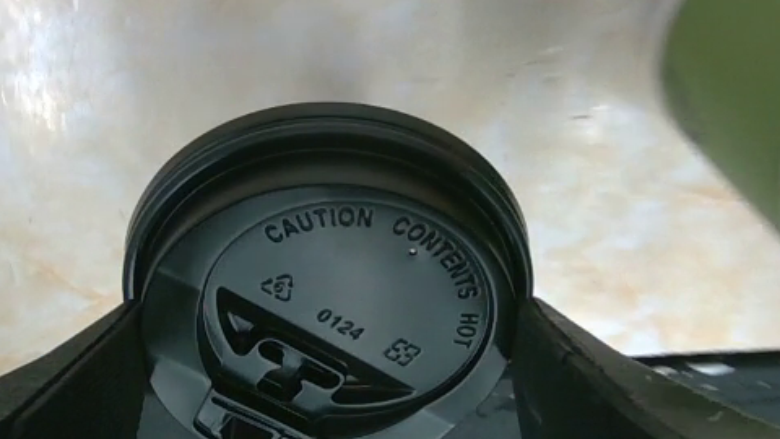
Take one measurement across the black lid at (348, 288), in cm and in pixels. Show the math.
True size ≈ 8.2 cm
Endpoints: (125, 288), (530, 288)
Size in the image = 530 - 125 = 405 px
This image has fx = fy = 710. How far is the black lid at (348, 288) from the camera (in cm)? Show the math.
Depth = focal length × true size / size in the image = 710 × 8.2 / 405 = 14.4 cm
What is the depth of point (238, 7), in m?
0.205
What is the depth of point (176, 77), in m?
0.214
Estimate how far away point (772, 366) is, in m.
0.262
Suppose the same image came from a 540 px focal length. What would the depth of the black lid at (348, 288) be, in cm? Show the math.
Depth = focal length × true size / size in the image = 540 × 8.2 / 405 = 10.9 cm
